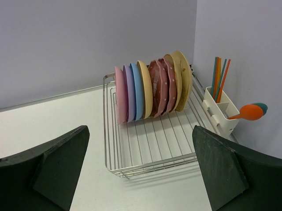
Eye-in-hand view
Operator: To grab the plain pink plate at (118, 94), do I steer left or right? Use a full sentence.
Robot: Horizontally, the plain pink plate at (118, 94) is offset from the gripper to the left.
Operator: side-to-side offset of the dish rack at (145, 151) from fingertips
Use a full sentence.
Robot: The lateral offset of the dish rack at (145, 151) from the gripper fingertips is 1.8 cm to the right.
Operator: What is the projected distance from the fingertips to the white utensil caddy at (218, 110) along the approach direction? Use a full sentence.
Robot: The gripper's remaining advance to be level with the white utensil caddy at (218, 110) is 19.9 cm.
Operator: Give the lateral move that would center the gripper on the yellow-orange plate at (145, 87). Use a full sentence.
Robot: In the left-right direction, the yellow-orange plate at (145, 87) is displaced from the claw by 1.7 cm to the right.
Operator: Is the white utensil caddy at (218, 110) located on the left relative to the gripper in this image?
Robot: No.
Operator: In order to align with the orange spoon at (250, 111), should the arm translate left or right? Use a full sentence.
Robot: The lateral correction needed for the orange spoon at (250, 111) is to the right.
